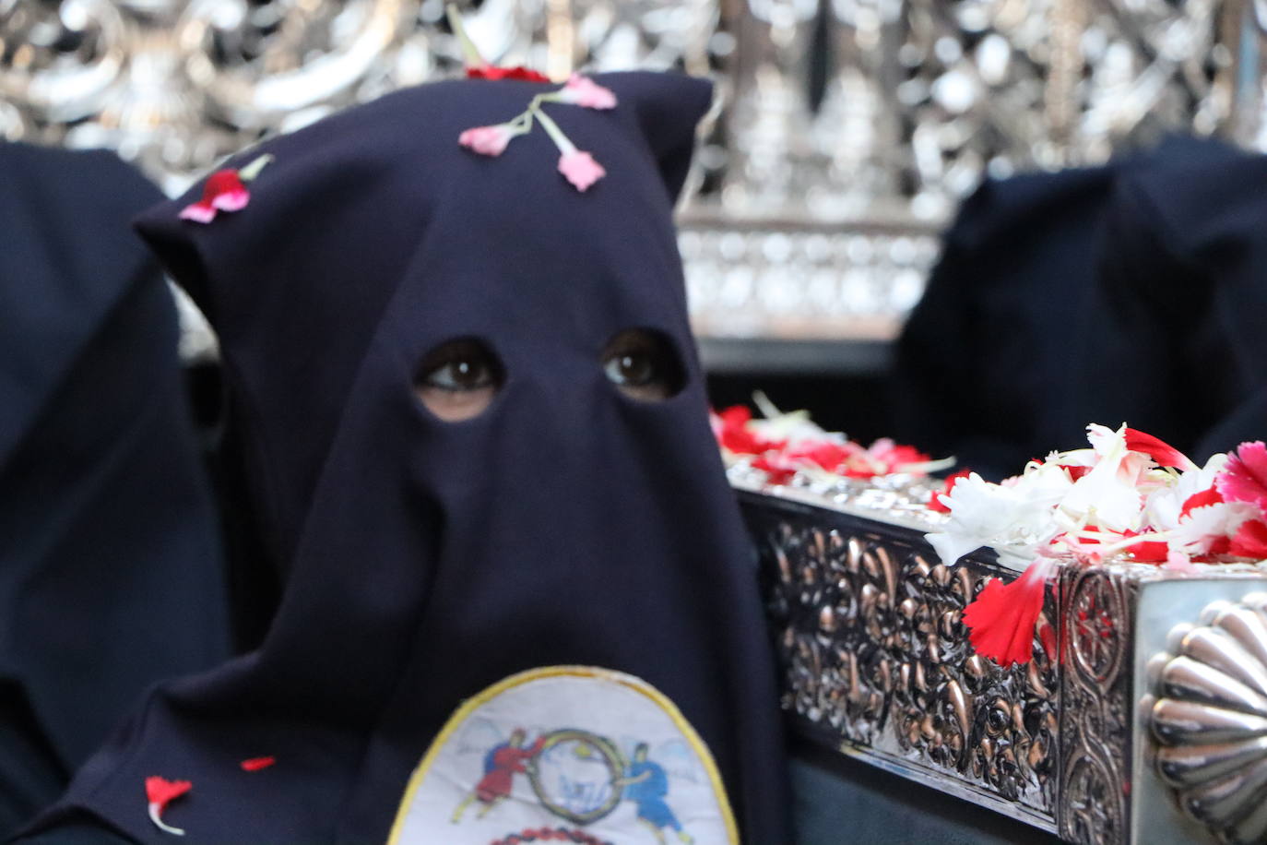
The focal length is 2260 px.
width (the bright red carnation at 1008,616) - 0.032 meters
object length the bright red carnation at 1008,616 - 0.055 meters
the bright red carnation at 1008,616 camera distance - 1.120 meters
